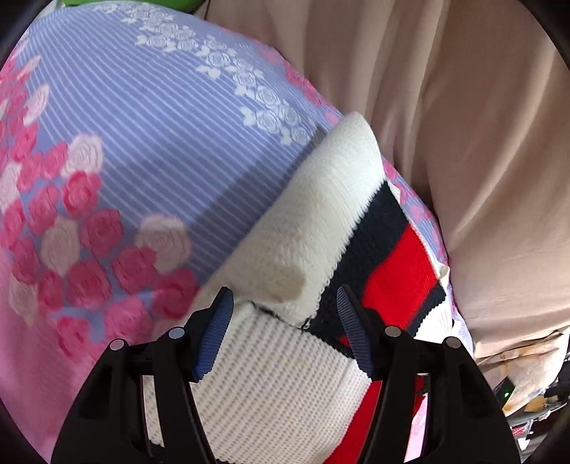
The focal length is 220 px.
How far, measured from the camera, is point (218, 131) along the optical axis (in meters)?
0.160

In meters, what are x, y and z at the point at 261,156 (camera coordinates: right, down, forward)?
(-0.019, -0.065, 0.178)

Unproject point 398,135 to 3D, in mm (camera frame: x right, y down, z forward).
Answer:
(144, -122, 230)

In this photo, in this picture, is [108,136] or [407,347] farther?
[108,136]

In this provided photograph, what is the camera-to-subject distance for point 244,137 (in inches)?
6.79

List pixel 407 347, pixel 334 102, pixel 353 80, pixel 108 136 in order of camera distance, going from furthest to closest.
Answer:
1. pixel 334 102
2. pixel 353 80
3. pixel 108 136
4. pixel 407 347

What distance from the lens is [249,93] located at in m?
0.188

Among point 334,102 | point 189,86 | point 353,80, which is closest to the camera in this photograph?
point 189,86

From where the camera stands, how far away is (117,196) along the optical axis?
0.396ft

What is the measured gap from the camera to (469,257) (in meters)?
0.253

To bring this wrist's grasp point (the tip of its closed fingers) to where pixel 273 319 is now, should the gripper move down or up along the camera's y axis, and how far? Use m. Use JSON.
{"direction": "down", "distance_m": 0.023}

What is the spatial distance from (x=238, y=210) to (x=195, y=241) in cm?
4.0

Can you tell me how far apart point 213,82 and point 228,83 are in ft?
0.056

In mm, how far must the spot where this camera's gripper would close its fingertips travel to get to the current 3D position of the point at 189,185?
99

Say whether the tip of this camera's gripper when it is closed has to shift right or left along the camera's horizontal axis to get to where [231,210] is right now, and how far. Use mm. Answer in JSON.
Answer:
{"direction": "left", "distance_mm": 40}

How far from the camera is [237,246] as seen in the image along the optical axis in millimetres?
160

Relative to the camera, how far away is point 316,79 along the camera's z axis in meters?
0.224

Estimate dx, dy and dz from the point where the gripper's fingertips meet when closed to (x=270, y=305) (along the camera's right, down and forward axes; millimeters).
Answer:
(-8, 12, 4)

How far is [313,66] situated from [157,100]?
0.606ft

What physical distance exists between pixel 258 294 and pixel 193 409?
0.308 ft

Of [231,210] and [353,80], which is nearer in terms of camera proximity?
[231,210]

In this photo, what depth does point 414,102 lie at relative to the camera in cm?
17.3

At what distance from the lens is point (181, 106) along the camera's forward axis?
0.143 metres

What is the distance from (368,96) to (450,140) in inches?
4.22

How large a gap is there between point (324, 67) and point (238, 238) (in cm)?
21.9

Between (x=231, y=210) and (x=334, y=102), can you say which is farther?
(x=334, y=102)

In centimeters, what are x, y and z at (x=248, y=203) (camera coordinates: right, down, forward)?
(-2.8, -2.2, 16.9)
